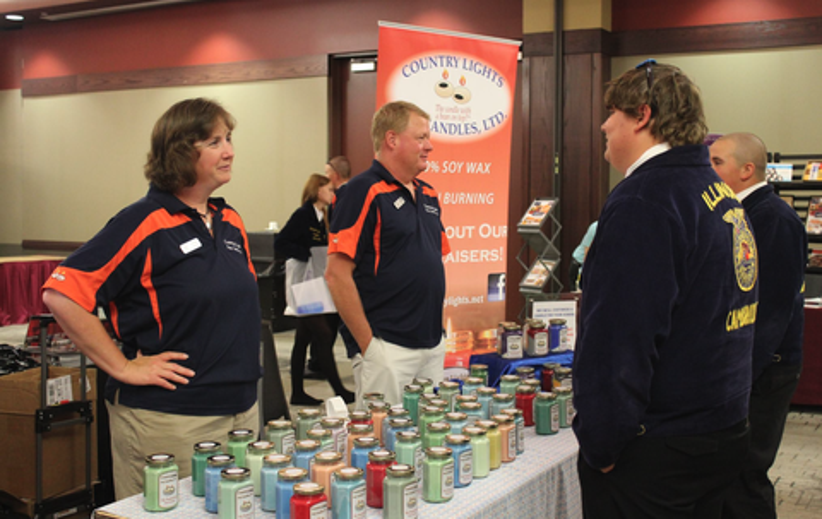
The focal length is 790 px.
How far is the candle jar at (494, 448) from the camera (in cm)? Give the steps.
Edge pixels: (482, 419), (498, 468)
True span ≈ 12.0 cm
Span in the image = √((498 - 482)² + (468 - 419)²) = 52 px
Depth = focal length · true span / span in the image = 790 · 12.0 / 52 = 182.3 cm
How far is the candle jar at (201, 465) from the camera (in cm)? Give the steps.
Edge pixels: (210, 440), (197, 496)
True span ≈ 12.0 cm
Span in the image = √((210 - 197)² + (496 - 440)²) = 57 px
Depth = focal length · true span / span in the image = 790 · 12.0 / 57 = 166.3 cm
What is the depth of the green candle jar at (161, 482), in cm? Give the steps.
Edge pixels: (161, 453), (160, 511)
True span ≈ 11.7 cm
Span in the image = √((161 - 160)² + (511 - 453)²) = 58 px
Depth = focal length · true span / span in the image = 790 · 11.7 / 58 = 159.4 cm
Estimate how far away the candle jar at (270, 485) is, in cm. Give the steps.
Edge pixels: (279, 453), (265, 511)
True span ≈ 11.8 cm
Span in the image = √((279 - 265)² + (511 - 453)²) = 60 px
Depth = focal length · true span / span in the image = 790 · 11.8 / 60 = 155.4 cm
